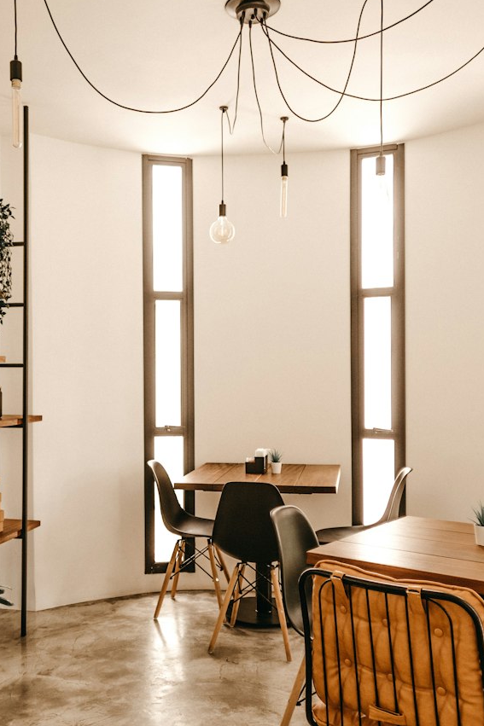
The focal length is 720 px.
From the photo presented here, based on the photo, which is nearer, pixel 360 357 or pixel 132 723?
pixel 132 723

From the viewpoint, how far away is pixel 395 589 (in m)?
1.76

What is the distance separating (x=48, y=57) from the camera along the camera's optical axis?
11.7 ft

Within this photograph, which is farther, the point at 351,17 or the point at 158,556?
the point at 158,556

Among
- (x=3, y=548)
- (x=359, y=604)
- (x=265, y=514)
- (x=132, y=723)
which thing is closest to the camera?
(x=359, y=604)

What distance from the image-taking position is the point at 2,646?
392cm

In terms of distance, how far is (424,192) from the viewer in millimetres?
5018

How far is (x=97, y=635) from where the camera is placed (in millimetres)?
4127

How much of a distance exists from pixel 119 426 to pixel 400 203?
248cm

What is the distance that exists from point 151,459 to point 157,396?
460 mm

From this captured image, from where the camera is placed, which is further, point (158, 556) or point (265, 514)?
point (158, 556)

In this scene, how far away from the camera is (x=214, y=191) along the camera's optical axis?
5.28 meters

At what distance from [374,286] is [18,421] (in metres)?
2.64

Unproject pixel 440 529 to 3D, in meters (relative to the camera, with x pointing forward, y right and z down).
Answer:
(3.09, 0.82, 0.70)

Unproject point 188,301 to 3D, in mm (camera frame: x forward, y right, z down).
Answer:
(5250, -397, -444)

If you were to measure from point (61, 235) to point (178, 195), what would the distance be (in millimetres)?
986

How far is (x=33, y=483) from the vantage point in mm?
4582

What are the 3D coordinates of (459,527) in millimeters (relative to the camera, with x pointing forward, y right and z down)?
(3141, 915, 701)

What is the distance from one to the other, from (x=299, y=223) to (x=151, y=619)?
2.89 metres

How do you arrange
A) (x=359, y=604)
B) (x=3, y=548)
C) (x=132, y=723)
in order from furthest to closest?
(x=3, y=548)
(x=132, y=723)
(x=359, y=604)

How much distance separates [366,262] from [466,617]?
3.78 meters

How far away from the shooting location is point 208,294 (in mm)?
5254

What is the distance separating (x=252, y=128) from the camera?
473cm
